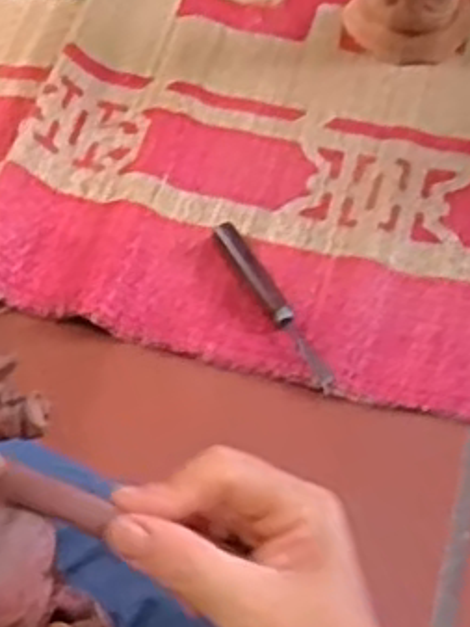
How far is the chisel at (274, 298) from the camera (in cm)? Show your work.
Edges: (217, 224), (335, 389)
Actual size ≈ 16.6 cm
Size in pixels = sqrt((335 - 217)^2 + (389 - 224)^2) = 203 px
Focal length ≈ 1070 px
Distance from the camera = focal length * actual size / size in pixels = 1070 * 16.6 / 203 = 87.5 cm
